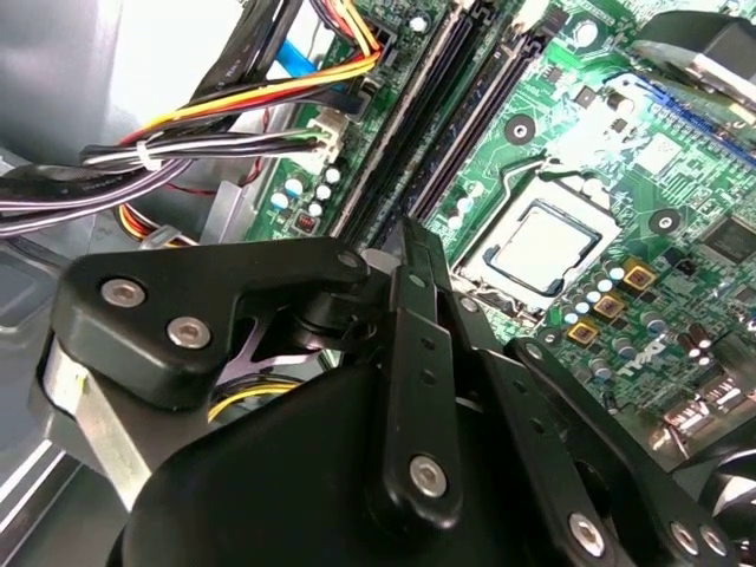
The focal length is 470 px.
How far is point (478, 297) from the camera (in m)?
0.23
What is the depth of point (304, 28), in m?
0.18
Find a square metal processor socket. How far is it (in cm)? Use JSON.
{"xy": [536, 247], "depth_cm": 20.5}
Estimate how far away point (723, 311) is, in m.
0.22
